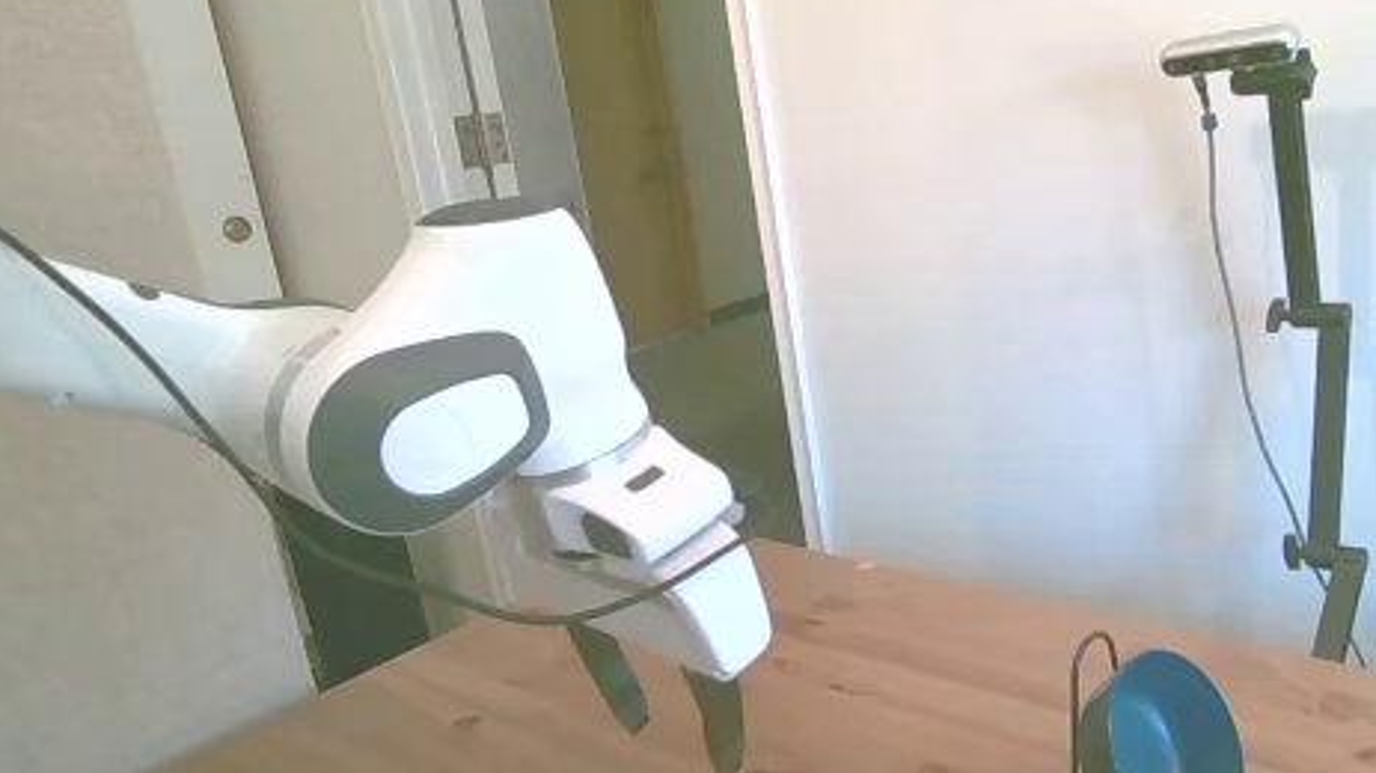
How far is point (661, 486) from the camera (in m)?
0.60
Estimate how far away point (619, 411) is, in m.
0.60
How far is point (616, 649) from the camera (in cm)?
72.4
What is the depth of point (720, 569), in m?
0.59
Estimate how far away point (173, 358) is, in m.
0.55
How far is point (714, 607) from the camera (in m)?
0.59
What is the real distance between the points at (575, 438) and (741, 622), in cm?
12.7
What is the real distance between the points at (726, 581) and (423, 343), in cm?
18.9
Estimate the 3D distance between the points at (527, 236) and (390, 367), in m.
0.09
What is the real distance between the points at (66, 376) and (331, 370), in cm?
11.9
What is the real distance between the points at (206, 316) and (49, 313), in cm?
7.1
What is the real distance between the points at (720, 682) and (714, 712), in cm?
1.8
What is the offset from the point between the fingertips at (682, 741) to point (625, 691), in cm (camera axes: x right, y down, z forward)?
-3.7, -2.8, 1.4
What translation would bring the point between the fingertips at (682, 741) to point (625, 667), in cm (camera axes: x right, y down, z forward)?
-3.7, -4.3, 1.1
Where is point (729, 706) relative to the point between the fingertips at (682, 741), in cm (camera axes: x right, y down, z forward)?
3.5, -3.6, -5.1
